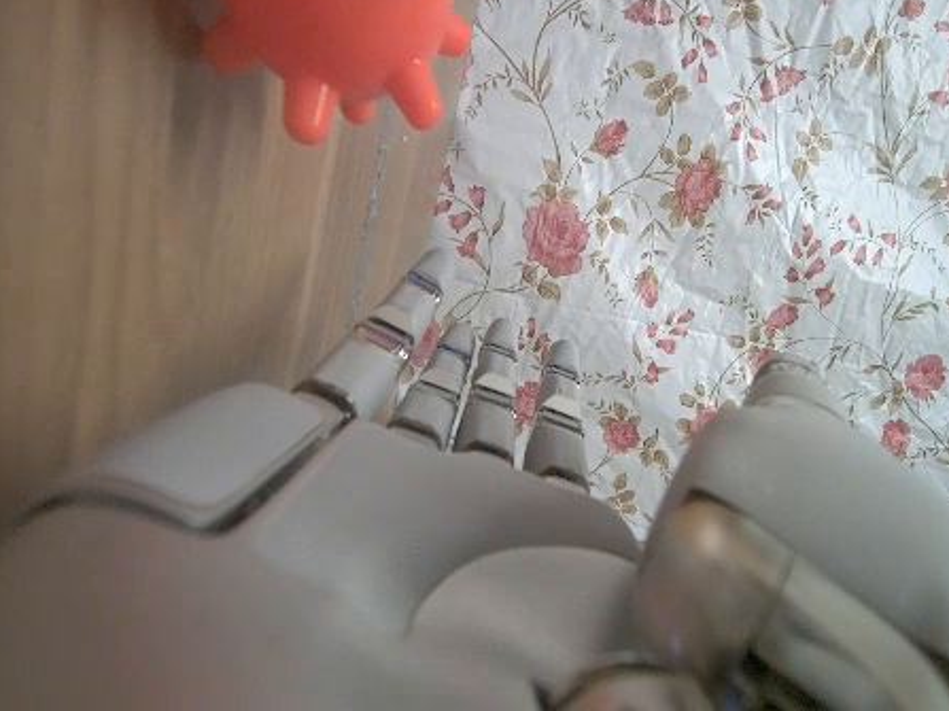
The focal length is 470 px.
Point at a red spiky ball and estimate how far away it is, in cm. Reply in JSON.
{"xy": [336, 26], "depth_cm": 9.3}
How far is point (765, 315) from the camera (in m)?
0.61
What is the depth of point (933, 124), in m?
0.58
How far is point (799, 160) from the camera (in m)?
0.57
